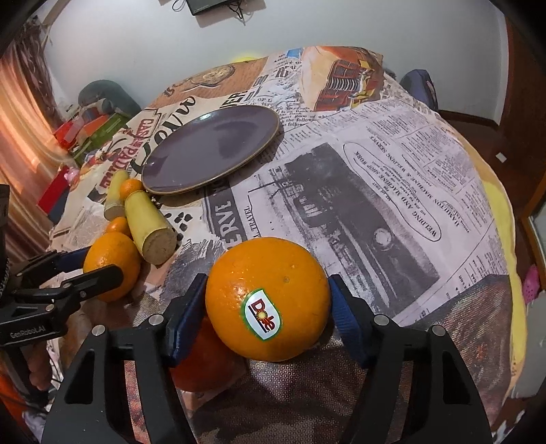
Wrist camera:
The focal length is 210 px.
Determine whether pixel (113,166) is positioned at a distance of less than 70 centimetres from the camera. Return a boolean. true
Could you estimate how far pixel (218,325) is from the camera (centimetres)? About 8.9 centimetres.
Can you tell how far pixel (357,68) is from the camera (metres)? Pixel (357,68) sits about 0.321 metres away.
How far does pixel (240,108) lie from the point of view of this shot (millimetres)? It's 288 millimetres away.
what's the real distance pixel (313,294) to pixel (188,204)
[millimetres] Estimated: 160 millimetres.
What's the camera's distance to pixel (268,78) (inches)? I'd say 15.0 inches.
